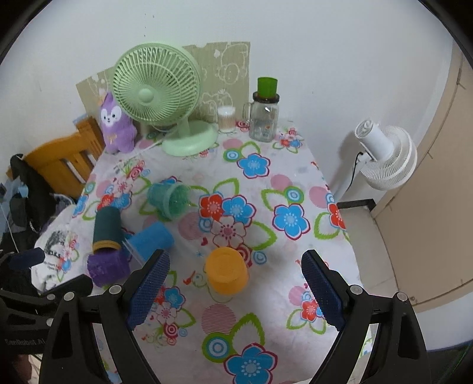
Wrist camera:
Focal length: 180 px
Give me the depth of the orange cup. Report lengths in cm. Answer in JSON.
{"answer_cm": 22.9}
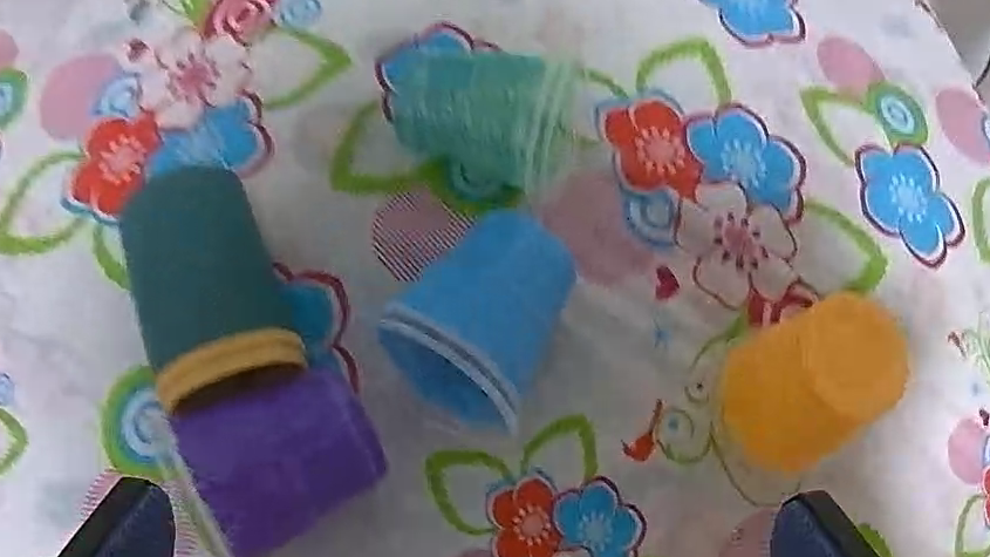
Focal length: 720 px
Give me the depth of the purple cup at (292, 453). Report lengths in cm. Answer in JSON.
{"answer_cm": 25.5}
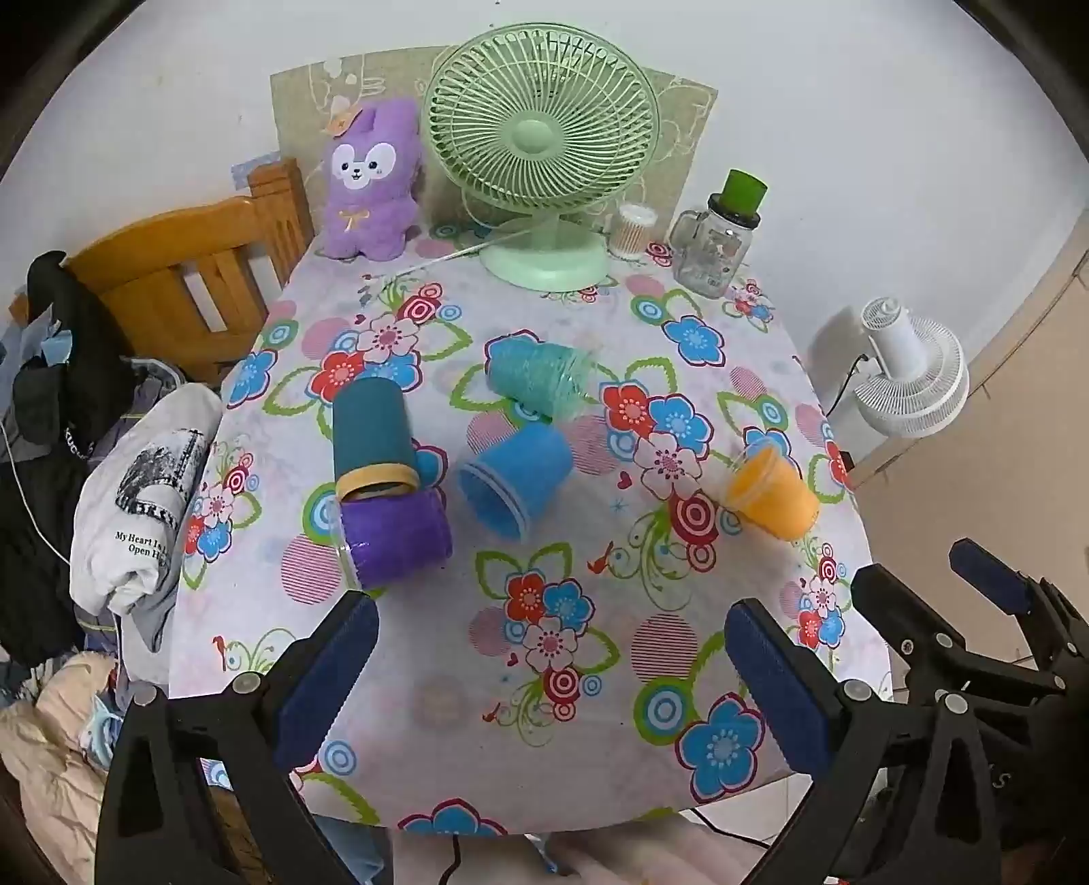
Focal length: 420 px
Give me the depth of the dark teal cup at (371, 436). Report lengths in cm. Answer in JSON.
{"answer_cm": 29.8}
